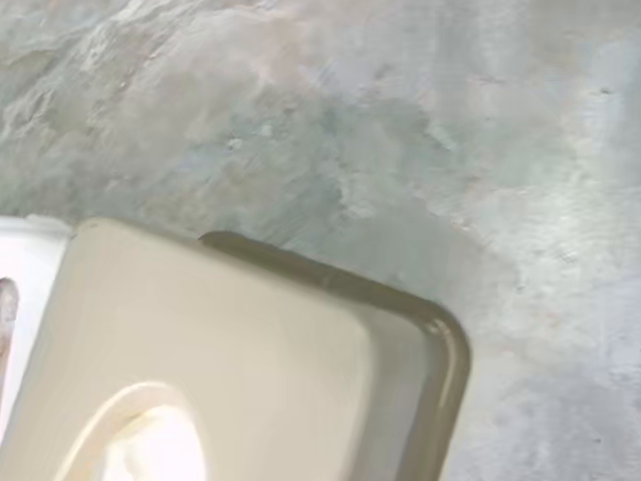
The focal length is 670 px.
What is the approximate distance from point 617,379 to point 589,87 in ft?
0.30

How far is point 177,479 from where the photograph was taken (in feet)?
0.63

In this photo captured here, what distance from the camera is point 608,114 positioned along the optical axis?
0.842 ft

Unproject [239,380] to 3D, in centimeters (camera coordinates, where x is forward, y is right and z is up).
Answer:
(19.0, -2.4, -3.7)

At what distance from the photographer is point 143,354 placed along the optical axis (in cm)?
19.8

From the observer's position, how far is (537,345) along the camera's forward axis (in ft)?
0.83

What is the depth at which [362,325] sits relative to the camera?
187 millimetres

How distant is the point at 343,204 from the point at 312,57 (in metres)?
0.06

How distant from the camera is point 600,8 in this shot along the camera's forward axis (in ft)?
0.86

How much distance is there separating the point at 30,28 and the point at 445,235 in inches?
9.22

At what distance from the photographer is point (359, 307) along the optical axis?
192 millimetres

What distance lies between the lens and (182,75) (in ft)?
0.99

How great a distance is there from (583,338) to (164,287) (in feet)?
0.46

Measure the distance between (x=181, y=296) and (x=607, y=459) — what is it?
0.15m

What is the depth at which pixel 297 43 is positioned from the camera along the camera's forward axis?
0.29 m

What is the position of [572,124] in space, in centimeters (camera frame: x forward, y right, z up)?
(25.9, 8.4, 3.9)

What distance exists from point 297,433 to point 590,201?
133 millimetres

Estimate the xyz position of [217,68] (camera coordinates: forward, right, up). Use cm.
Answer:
(29.8, -4.8, 7.3)
